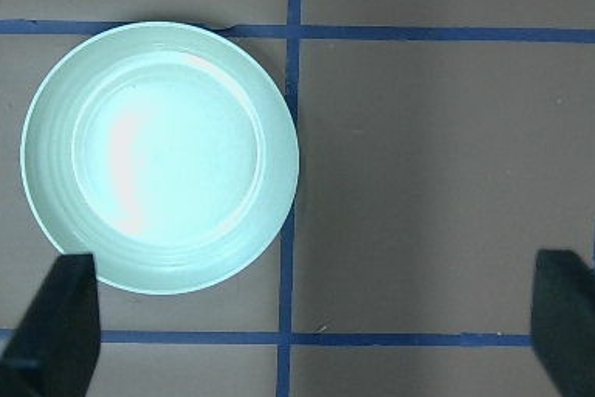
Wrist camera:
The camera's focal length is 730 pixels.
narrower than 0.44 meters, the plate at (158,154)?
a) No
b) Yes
b
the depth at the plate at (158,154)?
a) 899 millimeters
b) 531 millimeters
b
